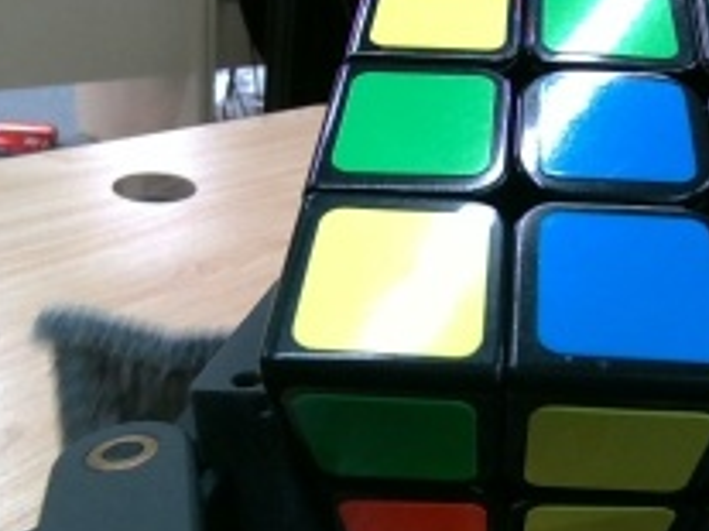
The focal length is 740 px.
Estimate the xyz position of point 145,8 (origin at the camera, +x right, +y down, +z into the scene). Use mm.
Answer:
(-458, -579, 1816)

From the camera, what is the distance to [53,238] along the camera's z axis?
1.413 feet

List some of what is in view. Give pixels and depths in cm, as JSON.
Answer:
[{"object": "scrambled colour cube", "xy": [614, 262], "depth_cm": 7.1}]

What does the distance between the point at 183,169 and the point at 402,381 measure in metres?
0.488

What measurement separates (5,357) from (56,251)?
9.6 cm

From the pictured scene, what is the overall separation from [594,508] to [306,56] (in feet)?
4.918

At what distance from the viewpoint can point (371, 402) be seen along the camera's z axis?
6.9cm

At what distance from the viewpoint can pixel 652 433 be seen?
0.066 m

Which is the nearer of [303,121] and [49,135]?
[303,121]

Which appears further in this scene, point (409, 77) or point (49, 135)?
point (49, 135)

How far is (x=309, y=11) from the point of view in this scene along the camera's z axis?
4.819ft

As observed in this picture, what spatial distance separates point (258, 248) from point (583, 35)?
0.362 m

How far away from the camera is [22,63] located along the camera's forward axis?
5.548ft

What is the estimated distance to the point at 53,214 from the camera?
0.455 metres

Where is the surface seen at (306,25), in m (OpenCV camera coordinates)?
(-0.084, -0.458, 1.480)

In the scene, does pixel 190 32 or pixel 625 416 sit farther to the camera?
pixel 190 32

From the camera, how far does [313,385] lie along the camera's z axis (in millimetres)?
69

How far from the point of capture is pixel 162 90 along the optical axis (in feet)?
6.424
